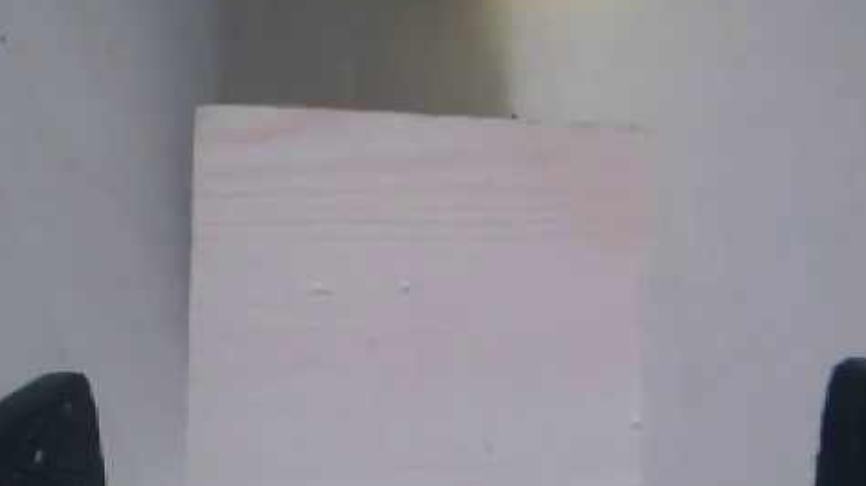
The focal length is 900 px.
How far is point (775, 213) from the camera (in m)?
0.27
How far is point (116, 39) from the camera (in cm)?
22.7
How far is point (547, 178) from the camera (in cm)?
16.7
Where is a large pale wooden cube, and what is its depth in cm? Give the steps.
Position in the image: (419, 336)
Edges: (191, 347), (641, 356)
Apparent span = √((641 − 191)² + (356 − 347)²) = 450 px
True span ≈ 8.1 cm
Distance = focal length × true span ÷ apparent span = 900 × 8.1 ÷ 450 = 16.2 cm
